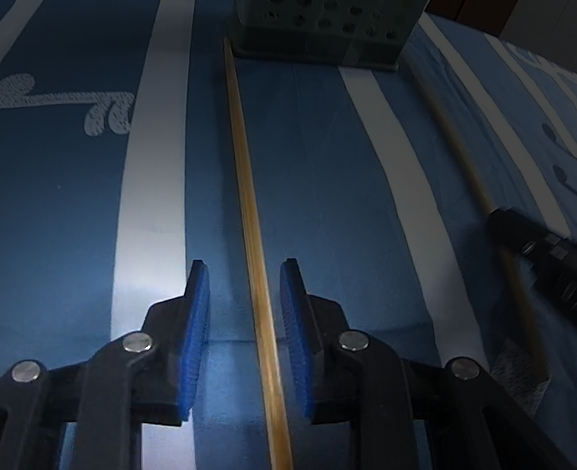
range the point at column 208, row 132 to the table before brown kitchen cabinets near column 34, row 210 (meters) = 0.10
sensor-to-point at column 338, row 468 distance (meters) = 0.12
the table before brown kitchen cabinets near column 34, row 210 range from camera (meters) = 0.13
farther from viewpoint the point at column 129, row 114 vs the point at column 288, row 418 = point at column 129, row 114
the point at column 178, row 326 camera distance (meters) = 0.09
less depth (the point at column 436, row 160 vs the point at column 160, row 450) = point at column 160, row 450
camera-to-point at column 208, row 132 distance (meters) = 0.18
